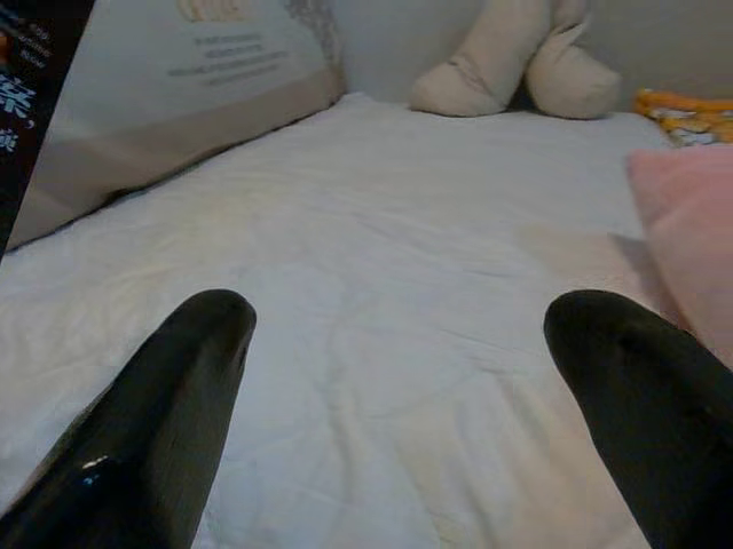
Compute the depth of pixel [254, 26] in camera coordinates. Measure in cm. about 88.7cm
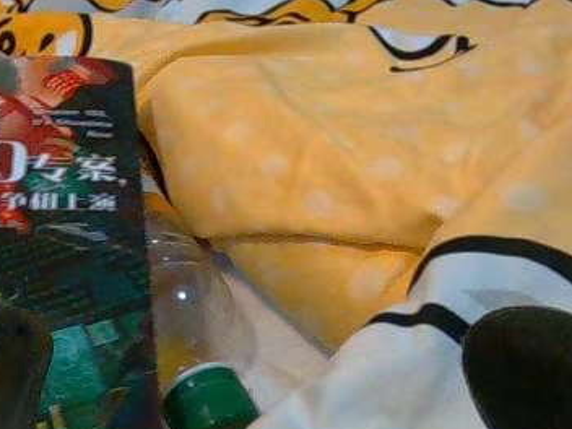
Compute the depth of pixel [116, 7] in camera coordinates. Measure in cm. about 54.1cm
